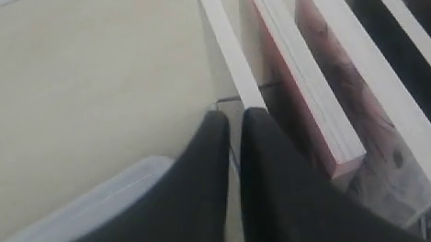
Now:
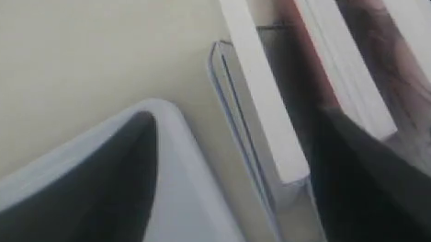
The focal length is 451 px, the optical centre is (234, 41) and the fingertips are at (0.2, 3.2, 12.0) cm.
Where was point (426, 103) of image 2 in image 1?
[388, 133]
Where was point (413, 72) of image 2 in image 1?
[376, 110]
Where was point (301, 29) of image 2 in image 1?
[290, 79]
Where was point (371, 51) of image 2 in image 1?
[344, 97]
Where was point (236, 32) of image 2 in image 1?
[239, 82]
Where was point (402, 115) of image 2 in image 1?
[373, 148]
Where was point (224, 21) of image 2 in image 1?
[228, 74]
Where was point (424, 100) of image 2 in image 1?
[386, 131]
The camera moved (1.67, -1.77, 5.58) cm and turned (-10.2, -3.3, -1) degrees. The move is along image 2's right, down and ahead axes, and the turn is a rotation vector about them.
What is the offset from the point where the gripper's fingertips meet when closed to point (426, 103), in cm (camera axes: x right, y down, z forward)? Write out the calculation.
In image 1: (388, 133)
Lens distortion: small
With the camera's turn undone = (388, 133) rotated by (10.2, 3.3, 1) degrees = (413, 55)
Parallax in y = 55 − 103 = -48 px
Pixels from centre = 55 − 41 = 14 px
Depth = (focal length × move down − pixels from centre × move ahead) / parallax = (451 × (-1.77) − 14 × 5.58) / (-48) = (-798.27 − 78.12) / (-48) = -876.39 / (-48) = 18.3 cm
Right of the camera = (x − centre x) × depth / focal length = (426 − 234) × 18.3 / 451 = 7.8 cm
Down from the camera = (y − centre y) × depth / focal length = (103 − 41) × 18.3 / 451 = 2.5 cm
From the fingertips = (right, down, depth) − fingertips = (7.8, 2.5, 18.3) − (0.2, 3.2, 12.0) = (7.6, -0.7, 6.3) cm
Between the fingers? no
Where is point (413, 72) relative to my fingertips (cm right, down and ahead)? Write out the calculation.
In image 1: (376, 110)
Lens distortion: small
With the camera's turn undone = (376, 110) rotated by (10.2, 3.3, 1) degrees = (403, 32)
Parallax in y = 32 − 72 = -40 px
Pixels from centre = 32 − 41 = -9 px
Depth = (focal length × move down − pixels from centre × move ahead) / parallax = (451 × (-1.77) − (-9) × 5.58) / (-40) = (-798.27 − (-50.22)) / (-40) = -748.05 / (-40) = 18.7 cm
Right of the camera = (x − centre x) × depth / focal length = (413 − 234) × 18.7 / 451 = 7.4 cm
Down from the camera = (y − centre y) × depth / focal length = (72 − 41) × 18.7 / 451 = 1.3 cm
From the fingertips = (right, down, depth) − fingertips = (7.4, 1.3, 18.7) − (0.2, 3.2, 12.0) = (7.2, -1.9, 6.7) cm
Between the fingers? no
